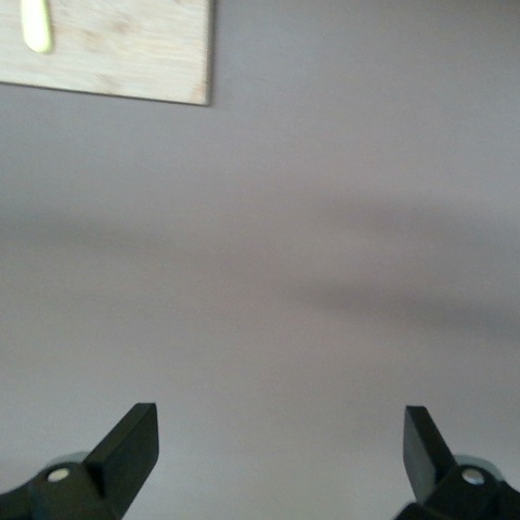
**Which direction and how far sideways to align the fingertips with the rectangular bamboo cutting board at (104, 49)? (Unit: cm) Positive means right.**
-19.3

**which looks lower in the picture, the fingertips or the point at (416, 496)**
the point at (416, 496)

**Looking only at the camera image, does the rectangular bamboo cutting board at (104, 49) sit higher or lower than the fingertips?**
higher

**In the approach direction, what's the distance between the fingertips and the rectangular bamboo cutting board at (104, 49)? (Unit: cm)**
27.7

